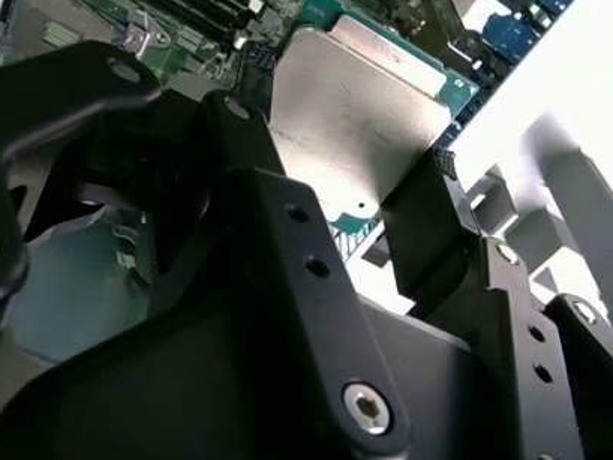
The range from the camera to point (282, 87) is 14 centimeters.
Taking depth into account, point (534, 259) and the cpu at (355, 117) are 28 centimeters apart.
From the camera's viewpoint, the farther of the cpu at (355, 117) and point (441, 56) is point (441, 56).
Between point (376, 77) and point (534, 259), the one more in the foreground is point (376, 77).
The camera sees point (544, 351) at a depth of 10 centimeters.
